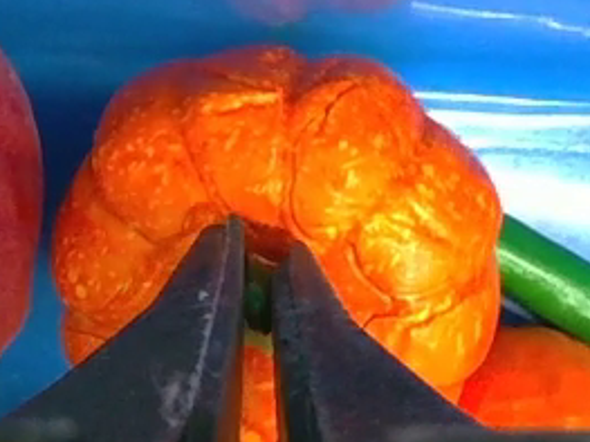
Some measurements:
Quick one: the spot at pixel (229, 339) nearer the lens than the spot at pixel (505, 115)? yes
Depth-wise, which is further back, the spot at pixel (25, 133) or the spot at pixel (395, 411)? the spot at pixel (25, 133)
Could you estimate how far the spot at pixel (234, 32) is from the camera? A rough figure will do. approximately 173 millimeters
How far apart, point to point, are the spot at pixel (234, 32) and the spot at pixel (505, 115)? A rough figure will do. approximately 70 millimeters
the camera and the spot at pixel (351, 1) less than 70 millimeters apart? no
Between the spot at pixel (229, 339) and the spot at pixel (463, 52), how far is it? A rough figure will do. approximately 99 millimeters
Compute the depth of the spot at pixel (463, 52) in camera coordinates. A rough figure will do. approximately 192 millimeters
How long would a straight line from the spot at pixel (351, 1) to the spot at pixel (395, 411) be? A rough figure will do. approximately 88 millimeters
